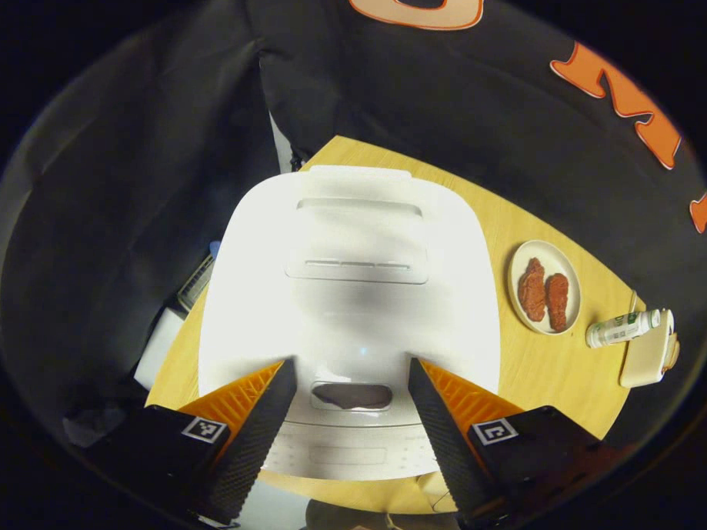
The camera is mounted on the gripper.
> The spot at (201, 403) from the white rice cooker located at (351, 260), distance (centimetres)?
roughly 14.3 centimetres
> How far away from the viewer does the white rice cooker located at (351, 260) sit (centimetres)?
roughly 17.9 centimetres
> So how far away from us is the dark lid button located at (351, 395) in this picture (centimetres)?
roughly 14.1 centimetres
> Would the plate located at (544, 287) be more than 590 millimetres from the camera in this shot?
no
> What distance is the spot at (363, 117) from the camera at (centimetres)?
roughly 57.1 centimetres
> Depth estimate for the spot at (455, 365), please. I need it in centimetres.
roughly 14.8 centimetres
